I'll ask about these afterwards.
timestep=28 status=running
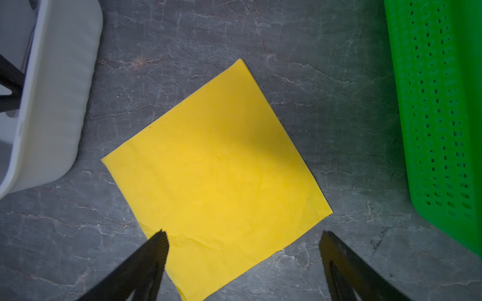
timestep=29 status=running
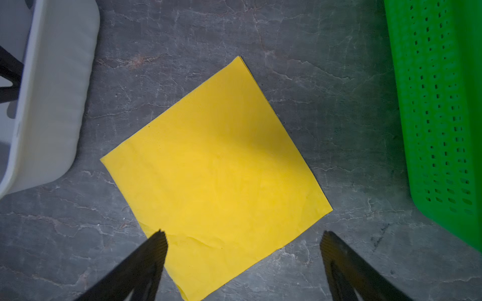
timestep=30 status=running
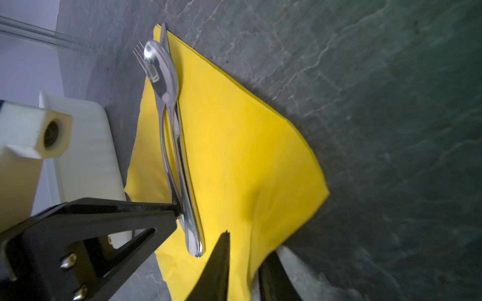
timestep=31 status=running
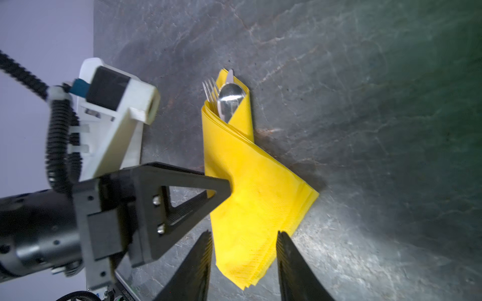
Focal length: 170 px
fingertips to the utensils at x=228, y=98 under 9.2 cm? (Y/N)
N
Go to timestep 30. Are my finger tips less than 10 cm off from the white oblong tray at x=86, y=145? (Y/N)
N
